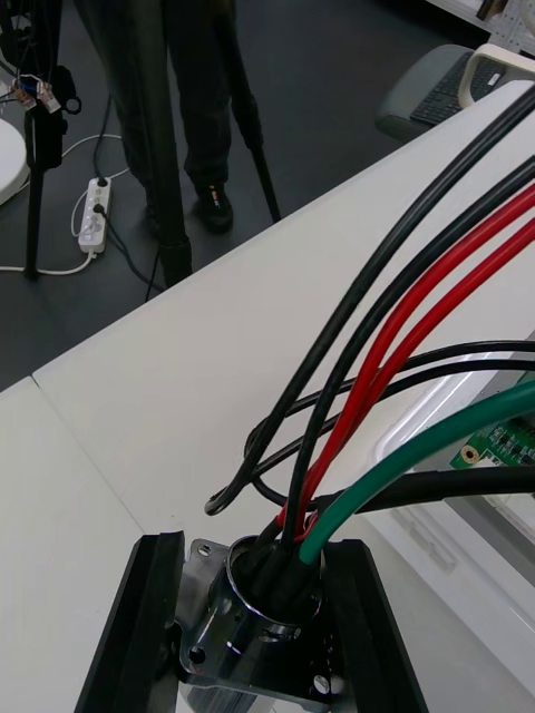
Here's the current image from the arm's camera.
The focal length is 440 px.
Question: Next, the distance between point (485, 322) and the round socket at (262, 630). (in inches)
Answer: 18.0 inches

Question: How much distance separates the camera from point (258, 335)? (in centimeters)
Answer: 43.3 centimeters

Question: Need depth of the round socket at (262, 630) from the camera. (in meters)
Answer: 0.085 meters

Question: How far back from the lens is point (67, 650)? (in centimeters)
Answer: 29.2 centimeters

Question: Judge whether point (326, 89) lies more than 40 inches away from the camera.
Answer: Yes

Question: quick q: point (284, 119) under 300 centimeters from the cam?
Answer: Yes

